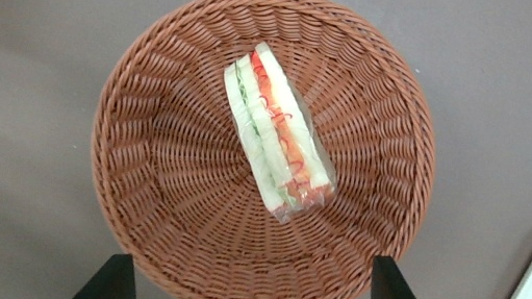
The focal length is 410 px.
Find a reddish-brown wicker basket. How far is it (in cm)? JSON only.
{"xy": [182, 205], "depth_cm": 39.6}
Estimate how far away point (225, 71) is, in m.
0.346
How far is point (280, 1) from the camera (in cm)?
31.7
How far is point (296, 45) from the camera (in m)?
0.367
